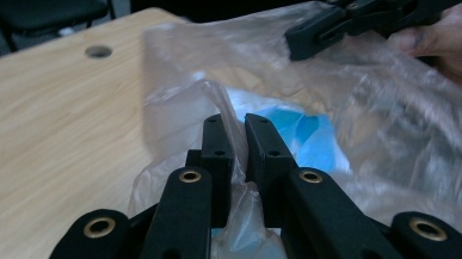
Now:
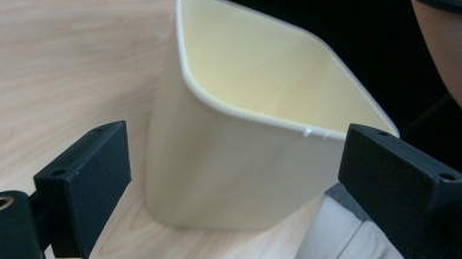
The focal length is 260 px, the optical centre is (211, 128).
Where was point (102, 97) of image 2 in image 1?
[109, 192]
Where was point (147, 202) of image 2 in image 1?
out of view
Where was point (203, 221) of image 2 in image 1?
out of view
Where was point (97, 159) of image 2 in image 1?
on the gripper
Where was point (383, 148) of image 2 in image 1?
on the gripper
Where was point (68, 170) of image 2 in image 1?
on the gripper
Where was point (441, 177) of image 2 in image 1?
on the gripper
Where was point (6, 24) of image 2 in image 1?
[11, 130]
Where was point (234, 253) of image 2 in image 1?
out of view
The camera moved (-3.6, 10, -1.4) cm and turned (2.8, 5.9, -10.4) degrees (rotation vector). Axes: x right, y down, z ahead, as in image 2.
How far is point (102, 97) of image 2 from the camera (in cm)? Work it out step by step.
Same point in image 1: (109, 192)
Lens distortion: small
Corrected for the turn = (109, 192) rotated by (-2.8, -5.9, 10.4) degrees = (63, 186)
Shift in y = 186 − 97 = 89 px
Pixels from centre = 186 − 128 = 58 px
Depth = (focal length × move down − pixels from centre × move ahead) ÷ shift = (260 × 10 − 58 × (-1.4)) ÷ 89 = (2600 − (-81.2)) ÷ 89 = 2681.2 ÷ 89 = 30.1 cm
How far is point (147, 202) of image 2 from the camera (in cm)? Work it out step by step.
Same point in image 1: out of view, so can't triangulate
Depth by eye ≈ 22.4 cm
